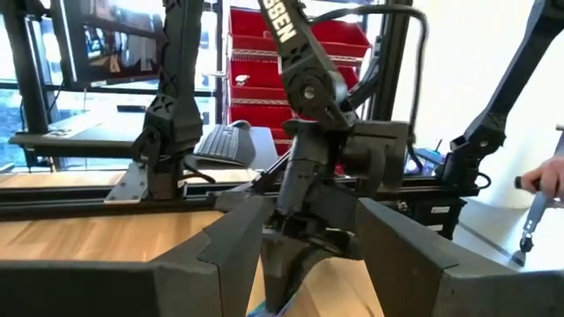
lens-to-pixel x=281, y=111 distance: 229 cm
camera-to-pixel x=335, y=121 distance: 29 cm
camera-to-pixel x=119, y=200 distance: 44 cm
